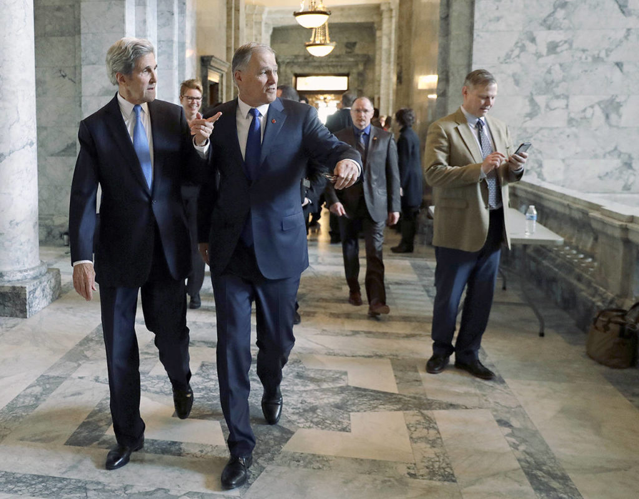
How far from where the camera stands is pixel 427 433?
12.2 feet

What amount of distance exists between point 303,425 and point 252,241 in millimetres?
1184

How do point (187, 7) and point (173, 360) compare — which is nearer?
point (173, 360)

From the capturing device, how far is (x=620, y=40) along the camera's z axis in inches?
340

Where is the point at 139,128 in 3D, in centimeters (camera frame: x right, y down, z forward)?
(-82, -55, 316)

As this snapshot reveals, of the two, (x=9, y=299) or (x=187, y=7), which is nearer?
(x=9, y=299)

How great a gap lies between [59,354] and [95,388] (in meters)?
0.84

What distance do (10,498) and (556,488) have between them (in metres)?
2.43

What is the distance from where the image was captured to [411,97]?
13.7 metres

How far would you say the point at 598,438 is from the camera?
12.2ft

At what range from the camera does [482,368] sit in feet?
15.2

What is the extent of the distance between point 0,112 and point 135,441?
146 inches

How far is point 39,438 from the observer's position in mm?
3582

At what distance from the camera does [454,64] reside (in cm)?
939

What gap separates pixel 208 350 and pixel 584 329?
10.2 ft

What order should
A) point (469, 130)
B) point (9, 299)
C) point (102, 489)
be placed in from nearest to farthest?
point (102, 489) → point (469, 130) → point (9, 299)

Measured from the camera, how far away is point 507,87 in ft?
29.0

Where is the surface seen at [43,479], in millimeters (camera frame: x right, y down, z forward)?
(-1260, 1053, 3162)

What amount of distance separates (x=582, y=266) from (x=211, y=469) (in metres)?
4.23

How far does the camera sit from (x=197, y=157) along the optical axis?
320cm

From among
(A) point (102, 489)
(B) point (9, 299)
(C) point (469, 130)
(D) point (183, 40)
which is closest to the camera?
(A) point (102, 489)

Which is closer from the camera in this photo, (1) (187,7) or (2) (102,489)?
(2) (102,489)

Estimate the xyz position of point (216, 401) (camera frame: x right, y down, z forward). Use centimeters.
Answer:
(-62, 91, 413)
